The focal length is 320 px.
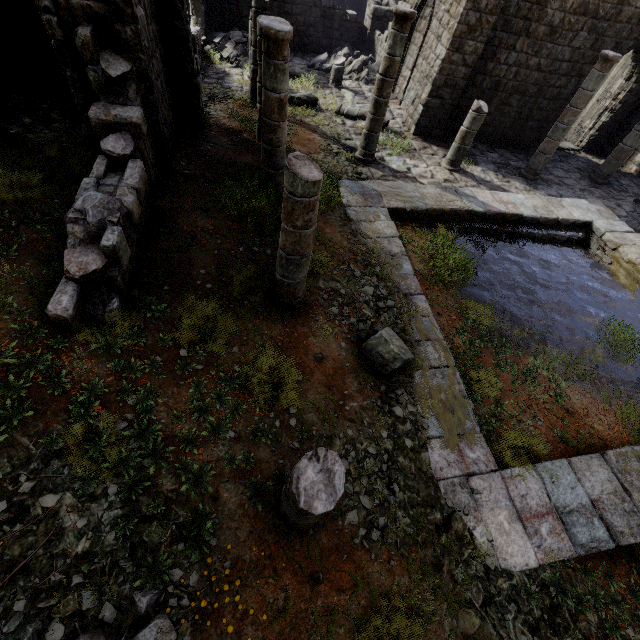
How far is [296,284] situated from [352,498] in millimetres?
3335

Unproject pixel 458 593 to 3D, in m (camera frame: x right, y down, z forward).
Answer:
(1.71, 3.38, 3.95)

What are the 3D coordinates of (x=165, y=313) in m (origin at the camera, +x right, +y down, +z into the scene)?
(-2.23, -0.09, 4.62)

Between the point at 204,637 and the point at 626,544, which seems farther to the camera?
the point at 626,544

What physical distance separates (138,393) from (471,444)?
16.7ft

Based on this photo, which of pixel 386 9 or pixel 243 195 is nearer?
pixel 243 195

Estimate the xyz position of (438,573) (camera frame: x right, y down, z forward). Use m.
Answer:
(1.54, 3.29, 4.15)

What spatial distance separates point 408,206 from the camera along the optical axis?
9414mm

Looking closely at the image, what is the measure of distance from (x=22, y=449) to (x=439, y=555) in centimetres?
503

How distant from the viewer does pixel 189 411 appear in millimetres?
4137

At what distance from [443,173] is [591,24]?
7.39 m

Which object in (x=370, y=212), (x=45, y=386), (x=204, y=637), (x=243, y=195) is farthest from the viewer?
(x=370, y=212)

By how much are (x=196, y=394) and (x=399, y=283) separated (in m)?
5.20

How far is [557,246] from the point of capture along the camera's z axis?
10.5 meters

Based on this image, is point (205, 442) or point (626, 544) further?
point (626, 544)

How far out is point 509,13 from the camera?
10820 mm

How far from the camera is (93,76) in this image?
5223 millimetres

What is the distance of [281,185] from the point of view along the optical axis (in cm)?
773

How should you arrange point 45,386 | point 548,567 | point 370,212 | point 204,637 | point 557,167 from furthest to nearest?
point 557,167 → point 370,212 → point 548,567 → point 45,386 → point 204,637

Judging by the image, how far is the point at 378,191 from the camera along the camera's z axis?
953 cm

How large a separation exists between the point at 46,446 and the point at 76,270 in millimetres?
2031

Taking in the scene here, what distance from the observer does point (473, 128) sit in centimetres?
1084

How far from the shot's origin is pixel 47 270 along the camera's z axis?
4.48 meters
